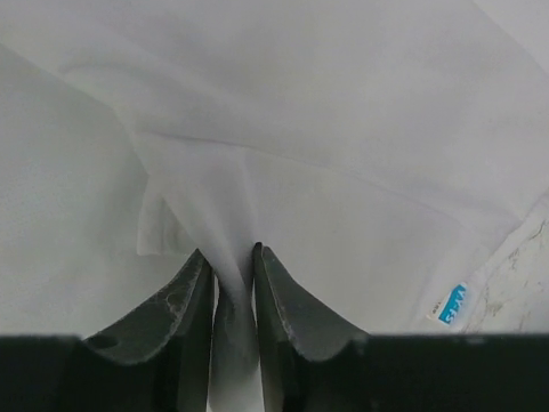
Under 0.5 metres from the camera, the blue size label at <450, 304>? yes
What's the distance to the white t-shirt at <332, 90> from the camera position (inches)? 6.8 inches
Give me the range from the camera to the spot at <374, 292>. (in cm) 20.7 centimetres
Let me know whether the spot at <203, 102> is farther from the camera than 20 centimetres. no
